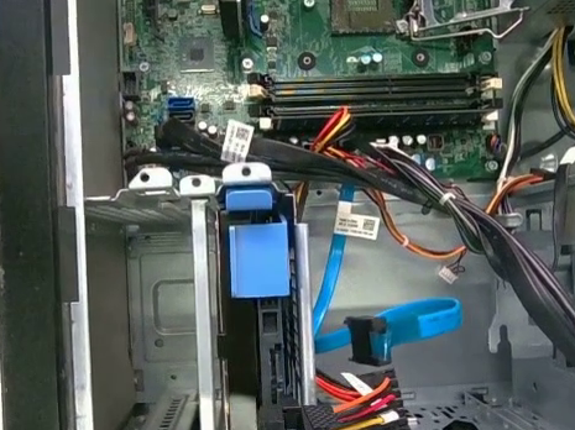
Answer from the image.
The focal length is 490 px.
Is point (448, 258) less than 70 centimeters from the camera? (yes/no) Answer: yes
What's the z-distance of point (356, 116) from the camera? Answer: 30.3 centimeters
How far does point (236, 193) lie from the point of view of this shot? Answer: 17.1 centimeters
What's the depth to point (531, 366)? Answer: 30.8 centimeters
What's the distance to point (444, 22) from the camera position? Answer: 32.5 centimeters
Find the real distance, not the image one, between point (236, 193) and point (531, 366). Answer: 24.1 centimeters
